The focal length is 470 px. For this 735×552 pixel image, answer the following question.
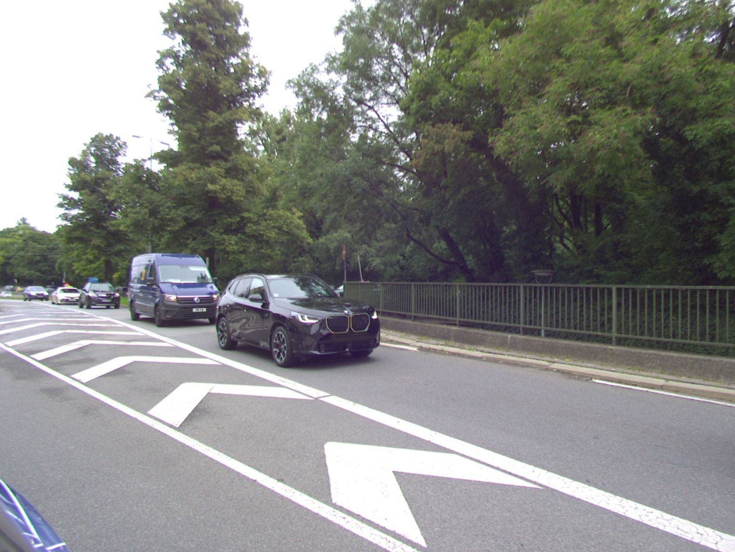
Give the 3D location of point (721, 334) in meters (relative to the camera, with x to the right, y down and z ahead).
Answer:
(8.89, 1.42, 11.38)

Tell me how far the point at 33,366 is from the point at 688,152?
14405 millimetres

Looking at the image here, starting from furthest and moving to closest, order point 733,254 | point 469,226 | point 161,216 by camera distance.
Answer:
1. point 161,216
2. point 469,226
3. point 733,254

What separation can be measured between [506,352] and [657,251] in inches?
291

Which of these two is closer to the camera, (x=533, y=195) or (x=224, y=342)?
(x=224, y=342)

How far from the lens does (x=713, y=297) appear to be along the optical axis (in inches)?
459

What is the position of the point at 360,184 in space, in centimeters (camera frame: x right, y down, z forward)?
(-22, -294, 1542)

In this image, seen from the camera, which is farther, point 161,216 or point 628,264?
point 161,216

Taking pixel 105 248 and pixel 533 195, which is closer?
pixel 533 195

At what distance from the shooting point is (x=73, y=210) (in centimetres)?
4611

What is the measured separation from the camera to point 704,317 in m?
11.7

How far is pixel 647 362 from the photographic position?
7.06 meters

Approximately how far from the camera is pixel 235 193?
94.3ft

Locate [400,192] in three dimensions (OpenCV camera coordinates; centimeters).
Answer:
(139, -343, 1969)

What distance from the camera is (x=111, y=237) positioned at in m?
47.7

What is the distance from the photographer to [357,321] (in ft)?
27.7

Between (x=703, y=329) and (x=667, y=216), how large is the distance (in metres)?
2.99

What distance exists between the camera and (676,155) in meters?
10.6

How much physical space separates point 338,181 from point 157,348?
774 cm

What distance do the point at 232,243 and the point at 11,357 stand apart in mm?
18603

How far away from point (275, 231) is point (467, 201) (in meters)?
17.5

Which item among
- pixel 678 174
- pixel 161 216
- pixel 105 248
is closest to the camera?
pixel 678 174

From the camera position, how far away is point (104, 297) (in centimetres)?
2992
